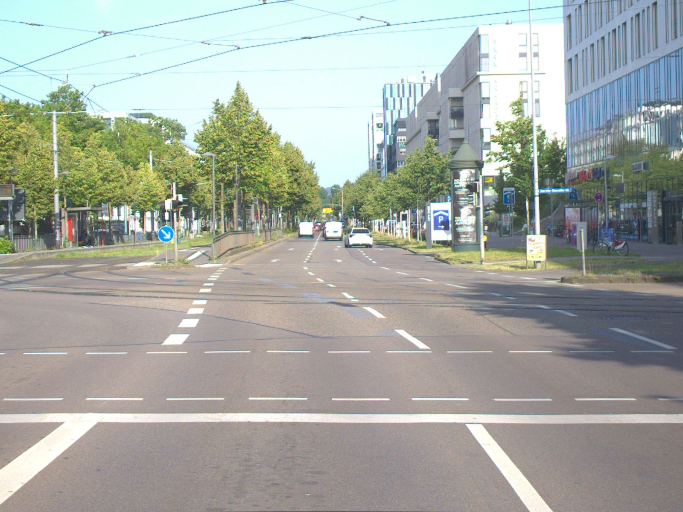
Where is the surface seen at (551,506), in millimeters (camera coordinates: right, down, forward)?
(1147, 1360, 8011)

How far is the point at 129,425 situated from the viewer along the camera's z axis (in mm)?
11160

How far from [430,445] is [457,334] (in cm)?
965

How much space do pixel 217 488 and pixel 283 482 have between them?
1.37ft

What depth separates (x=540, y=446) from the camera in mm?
10324

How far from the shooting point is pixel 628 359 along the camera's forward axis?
54.5ft

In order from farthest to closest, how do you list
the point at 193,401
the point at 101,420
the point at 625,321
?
the point at 625,321
the point at 193,401
the point at 101,420

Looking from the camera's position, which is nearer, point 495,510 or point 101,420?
point 495,510

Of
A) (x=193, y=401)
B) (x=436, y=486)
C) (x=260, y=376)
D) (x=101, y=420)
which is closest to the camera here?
(x=436, y=486)

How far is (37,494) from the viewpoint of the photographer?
27.0 feet

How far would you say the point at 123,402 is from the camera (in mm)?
12676

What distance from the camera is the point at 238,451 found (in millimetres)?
10021

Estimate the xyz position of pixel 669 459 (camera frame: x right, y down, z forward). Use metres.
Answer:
(2.18, 1.35, 9.80)

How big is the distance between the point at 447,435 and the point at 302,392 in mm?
2755

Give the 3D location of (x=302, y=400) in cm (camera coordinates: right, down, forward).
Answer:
(-34, 126, 1287)

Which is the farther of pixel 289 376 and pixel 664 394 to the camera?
pixel 289 376

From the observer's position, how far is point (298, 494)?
821 centimetres

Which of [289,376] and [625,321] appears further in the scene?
[625,321]

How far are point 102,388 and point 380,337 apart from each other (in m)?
6.09

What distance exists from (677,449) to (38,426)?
4.73 m

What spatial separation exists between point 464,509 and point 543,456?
207 centimetres

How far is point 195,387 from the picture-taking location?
13925mm

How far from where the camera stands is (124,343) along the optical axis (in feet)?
60.8
